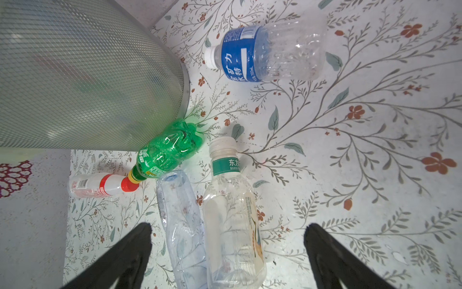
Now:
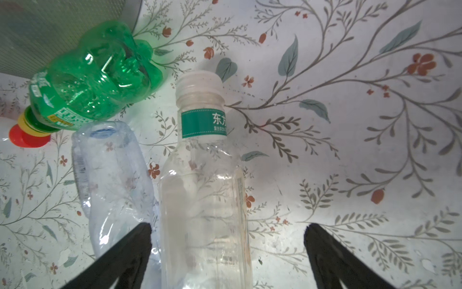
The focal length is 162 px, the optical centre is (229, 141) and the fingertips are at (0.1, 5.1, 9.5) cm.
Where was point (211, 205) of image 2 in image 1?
[236, 221]
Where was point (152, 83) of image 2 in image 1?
[196, 145]
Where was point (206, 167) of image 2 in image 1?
[231, 194]
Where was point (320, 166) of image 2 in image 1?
[304, 186]
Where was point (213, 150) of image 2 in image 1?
[234, 182]
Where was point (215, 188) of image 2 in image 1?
[238, 208]
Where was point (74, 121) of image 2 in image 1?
[157, 173]
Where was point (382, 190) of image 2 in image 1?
[350, 199]
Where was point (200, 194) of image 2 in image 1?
[229, 214]
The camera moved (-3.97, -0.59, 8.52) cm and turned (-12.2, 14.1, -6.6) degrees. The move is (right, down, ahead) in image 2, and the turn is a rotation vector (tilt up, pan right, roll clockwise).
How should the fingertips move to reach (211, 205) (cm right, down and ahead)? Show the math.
Same point in image 1: (236, 221)
Lens distortion: small, but non-square pixels can throw off triangulation
Estimated depth: about 10.7 cm
Right of the camera: about -1.2 cm
Down from the camera: about 3.9 cm
Offset = (right, down, depth) - fingertips = (-1.2, 3.9, 10.7) - (0.1, 5.1, 9.5) = (-1.3, -1.2, 1.2) cm
Between the fingers? no
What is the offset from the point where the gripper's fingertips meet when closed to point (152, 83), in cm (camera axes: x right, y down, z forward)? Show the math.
Same point in image 1: (196, 145)
Lens distortion: small, but non-square pixels can throw off triangulation
Estimated depth: about 15.9 cm
Right of the camera: about -7.6 cm
Down from the camera: about -5.4 cm
Offset = (right, down, depth) - fingertips = (-7.6, -5.4, 15.9) - (0.1, 5.1, 9.5) = (-7.7, -10.5, 6.4) cm
Between the fingers? no
